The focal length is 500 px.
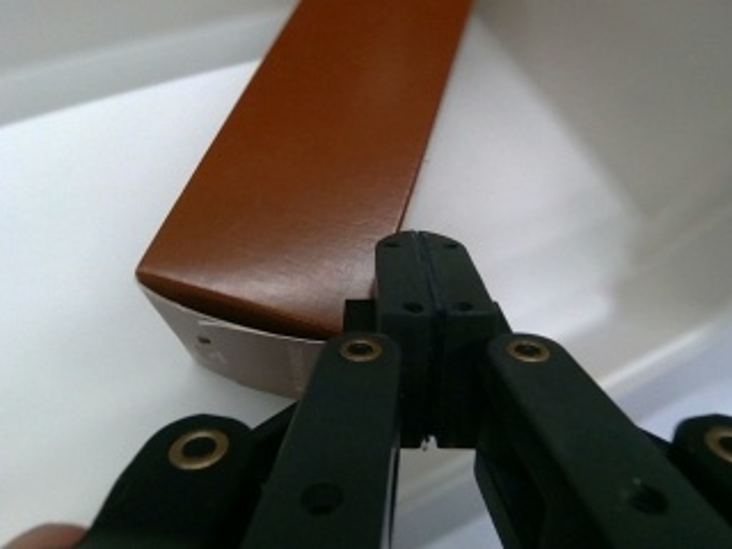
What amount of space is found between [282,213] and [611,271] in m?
0.119

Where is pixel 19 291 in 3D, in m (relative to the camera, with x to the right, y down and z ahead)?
(-0.107, 0.005, 0.156)

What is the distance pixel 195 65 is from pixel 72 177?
6.7 centimetres

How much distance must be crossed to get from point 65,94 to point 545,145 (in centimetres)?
18.6

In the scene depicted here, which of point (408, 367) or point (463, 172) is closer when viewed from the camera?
point (408, 367)

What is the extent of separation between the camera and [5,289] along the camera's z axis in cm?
15.6

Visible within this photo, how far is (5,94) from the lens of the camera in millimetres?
188

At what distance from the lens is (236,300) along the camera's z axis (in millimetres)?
102

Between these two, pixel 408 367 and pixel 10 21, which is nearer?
pixel 408 367

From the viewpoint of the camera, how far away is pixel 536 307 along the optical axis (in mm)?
162

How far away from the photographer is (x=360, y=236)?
0.327 feet

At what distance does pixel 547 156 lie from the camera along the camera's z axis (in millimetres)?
192

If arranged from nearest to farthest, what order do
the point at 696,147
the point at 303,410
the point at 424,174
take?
the point at 303,410, the point at 696,147, the point at 424,174

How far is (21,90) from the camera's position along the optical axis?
0.189 metres

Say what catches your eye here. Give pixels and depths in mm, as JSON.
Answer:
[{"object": "brown box", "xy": [321, 149], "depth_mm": 123}, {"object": "white bin", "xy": [641, 115], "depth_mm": 163}]

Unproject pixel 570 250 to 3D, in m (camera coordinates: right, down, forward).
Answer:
(0.072, -0.008, 0.172)

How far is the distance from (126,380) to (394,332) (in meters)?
0.100

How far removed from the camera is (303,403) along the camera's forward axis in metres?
0.063
